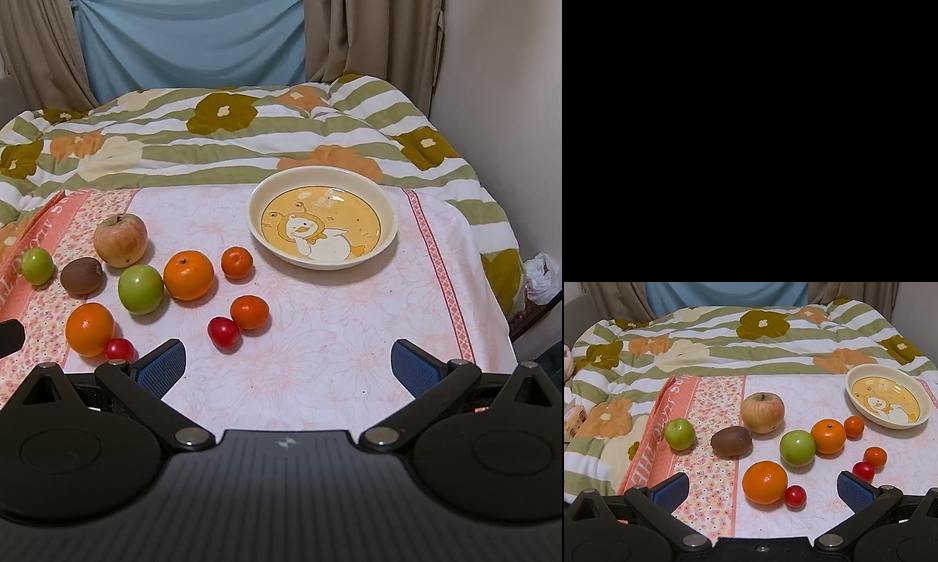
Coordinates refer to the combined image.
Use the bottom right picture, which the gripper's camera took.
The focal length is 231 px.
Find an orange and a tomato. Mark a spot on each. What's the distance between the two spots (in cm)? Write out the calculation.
Orange: at (764, 481), depth: about 28.9 cm
Tomato: at (795, 496), depth: about 28.9 cm
Difference across the image: about 4.5 cm
Depth difference = 28.9 - 28.9 = 0.0 cm
Distance = sqrt(difference across the image^2 + depth difference^2) = sqrt(4.5^2 + 0.0^2) = 4.5 cm
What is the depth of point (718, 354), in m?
0.912
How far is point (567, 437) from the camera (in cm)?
58.4
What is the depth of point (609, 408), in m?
0.760
